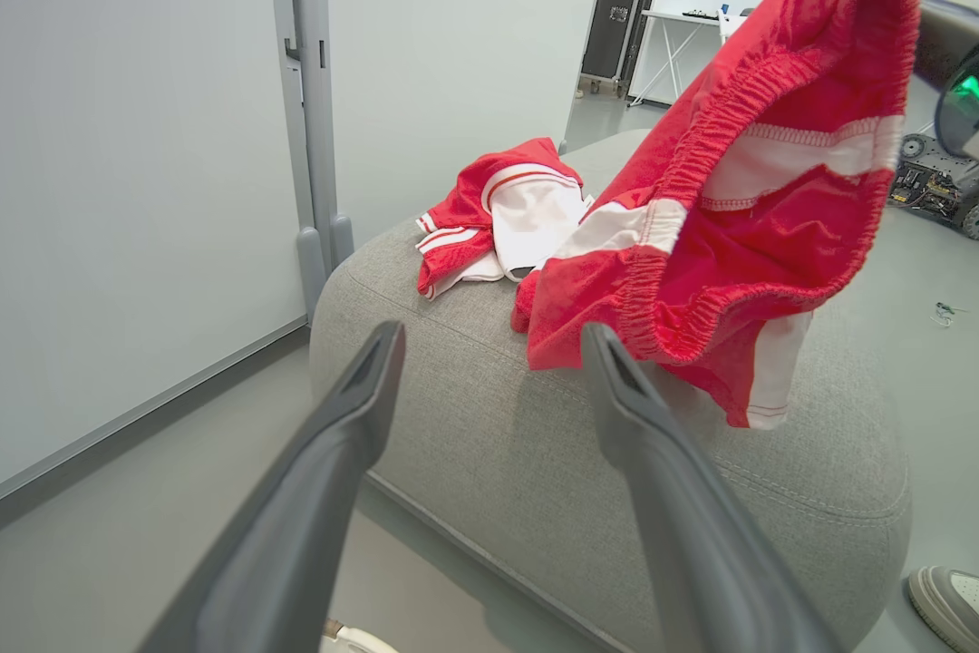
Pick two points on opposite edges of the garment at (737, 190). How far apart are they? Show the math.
Actual size ≈ 10.7 cm
Endpoints: (643, 142), (865, 256)
Size in pixels = √((865 − 643)² + (256 − 142)²) = 250 px
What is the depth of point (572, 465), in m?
0.334
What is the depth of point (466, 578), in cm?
51.8
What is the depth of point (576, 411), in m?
0.336
